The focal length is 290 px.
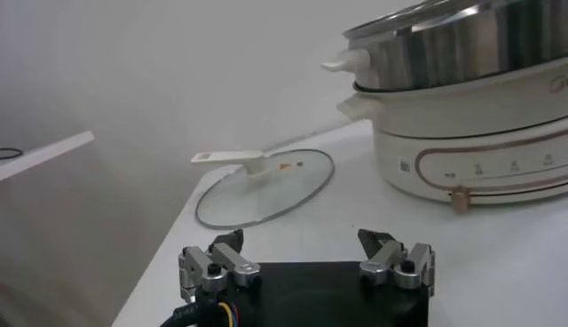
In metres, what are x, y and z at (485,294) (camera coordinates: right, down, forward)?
(0.169, 0.106, 0.243)

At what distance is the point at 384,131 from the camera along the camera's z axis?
36.8 centimetres

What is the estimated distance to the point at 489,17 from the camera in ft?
0.81

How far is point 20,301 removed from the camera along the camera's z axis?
3.382 feet

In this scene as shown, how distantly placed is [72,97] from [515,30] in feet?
2.96

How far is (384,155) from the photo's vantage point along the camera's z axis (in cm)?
39.0

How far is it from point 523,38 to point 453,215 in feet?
0.61

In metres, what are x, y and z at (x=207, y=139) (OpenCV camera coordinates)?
(-0.208, -0.077, 0.790)

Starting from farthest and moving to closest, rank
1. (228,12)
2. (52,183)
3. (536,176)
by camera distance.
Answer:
(52,183) → (228,12) → (536,176)

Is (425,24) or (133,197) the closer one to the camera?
(425,24)

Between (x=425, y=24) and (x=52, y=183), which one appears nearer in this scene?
(x=425, y=24)

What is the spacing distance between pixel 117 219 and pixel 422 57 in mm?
927

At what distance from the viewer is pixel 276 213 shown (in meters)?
0.47

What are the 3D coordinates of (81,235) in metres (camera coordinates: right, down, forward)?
(-0.644, 0.211, 0.920)

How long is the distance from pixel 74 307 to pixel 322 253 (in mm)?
1127

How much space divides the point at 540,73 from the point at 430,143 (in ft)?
0.35

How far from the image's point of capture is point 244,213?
50.5 cm

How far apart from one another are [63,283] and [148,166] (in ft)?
1.90

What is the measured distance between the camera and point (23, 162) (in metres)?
0.45

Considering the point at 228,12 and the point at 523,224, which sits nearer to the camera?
the point at 523,224

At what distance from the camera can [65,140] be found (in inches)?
20.68

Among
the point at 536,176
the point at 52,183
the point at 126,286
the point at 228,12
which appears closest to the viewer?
the point at 536,176

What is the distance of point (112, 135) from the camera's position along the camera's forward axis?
0.79 metres
